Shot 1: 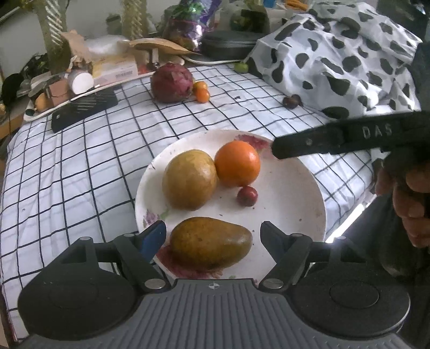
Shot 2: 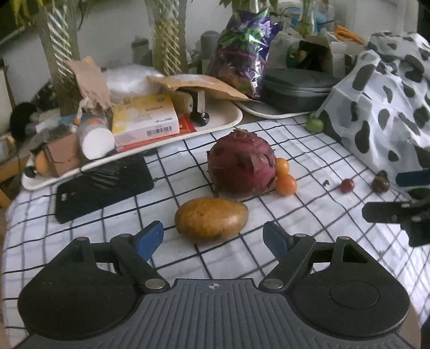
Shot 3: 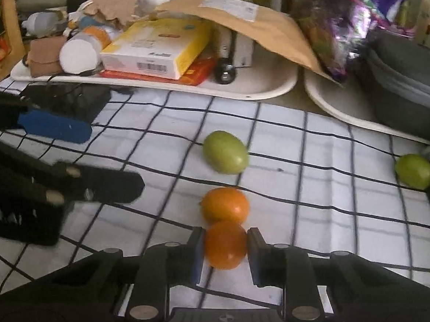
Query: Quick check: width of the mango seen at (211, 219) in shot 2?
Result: roughly 0.043 metres
